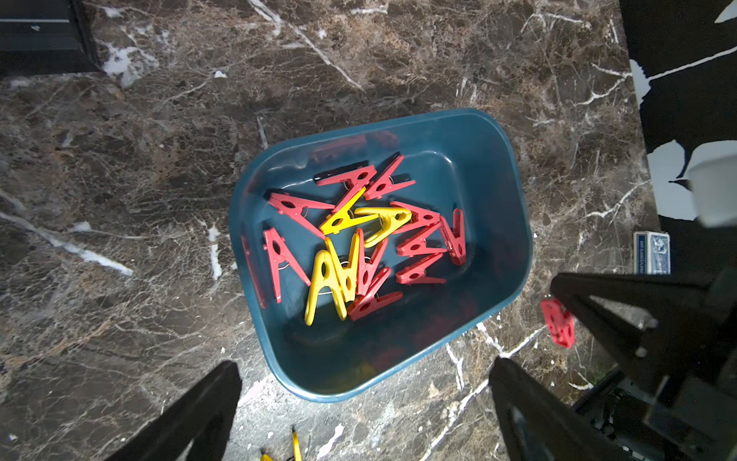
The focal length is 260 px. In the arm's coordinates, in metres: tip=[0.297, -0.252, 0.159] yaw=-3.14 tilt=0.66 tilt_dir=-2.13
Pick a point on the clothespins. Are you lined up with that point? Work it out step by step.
Clothespins: pixel (359, 239)
Going straight down, the gripper lands at: (300, 299)
Offset right in the image: about 0.050 m
Offset up in the image: about 0.049 m
Image right, in the arm's axes = (cos(yaw), sin(yaw)) = (cos(-3.14), sin(-3.14)) = (-1.000, -0.002)
Image up, in the arm's axes = (-sin(yaw), cos(yaw)) = (0.002, -1.000)
Move = offset right * image right + offset up * image up = 0.050 * (-1.000, -0.002) + 0.049 * (0.002, -1.000) = (-0.050, -0.049) m
Target = tip + move = (0.297, -0.252) + (-0.050, -0.049) = (0.247, -0.301) m
Distance to move = sqrt((-0.050)^2 + (-0.049)^2) = 0.070 m
Lined up (within 0.02 m)? 0.070 >= 0.02, so no
